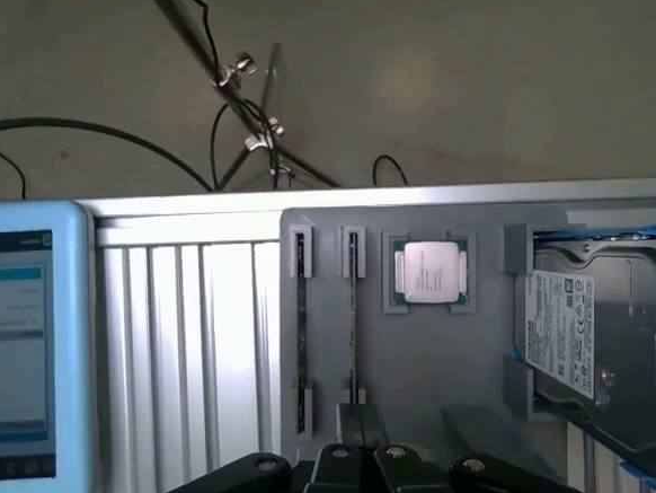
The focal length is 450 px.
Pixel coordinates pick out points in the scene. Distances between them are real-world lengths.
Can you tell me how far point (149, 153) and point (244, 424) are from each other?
100.8 cm

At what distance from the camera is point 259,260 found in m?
0.33

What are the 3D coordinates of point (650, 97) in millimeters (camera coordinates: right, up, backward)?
(843, 389, -1158)

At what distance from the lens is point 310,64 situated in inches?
45.88

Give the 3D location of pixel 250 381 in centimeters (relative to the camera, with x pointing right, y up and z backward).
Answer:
(-5.7, -10.0, -32.7)

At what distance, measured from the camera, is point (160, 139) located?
1161 mm

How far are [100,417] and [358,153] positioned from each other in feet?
3.10

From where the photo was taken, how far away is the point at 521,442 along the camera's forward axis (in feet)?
1.05

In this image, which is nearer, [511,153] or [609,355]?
[609,355]

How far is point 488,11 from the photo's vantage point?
3.843 ft

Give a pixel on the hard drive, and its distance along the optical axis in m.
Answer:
(593, 344), 0.222 m

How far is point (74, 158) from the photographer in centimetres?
116.5

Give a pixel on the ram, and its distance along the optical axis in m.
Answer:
(353, 322), 0.314 m

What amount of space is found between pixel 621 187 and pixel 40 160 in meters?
1.31

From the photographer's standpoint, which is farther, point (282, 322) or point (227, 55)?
point (227, 55)

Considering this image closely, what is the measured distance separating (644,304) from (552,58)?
1199mm

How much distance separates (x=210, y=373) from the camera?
32.7 centimetres

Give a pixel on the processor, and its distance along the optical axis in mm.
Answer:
(430, 273), 307 mm

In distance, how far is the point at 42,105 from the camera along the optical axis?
117.0 centimetres

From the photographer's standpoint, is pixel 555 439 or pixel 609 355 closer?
pixel 609 355

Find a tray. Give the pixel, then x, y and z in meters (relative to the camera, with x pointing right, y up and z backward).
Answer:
(435, 378), at (0.077, -0.095, -0.320)
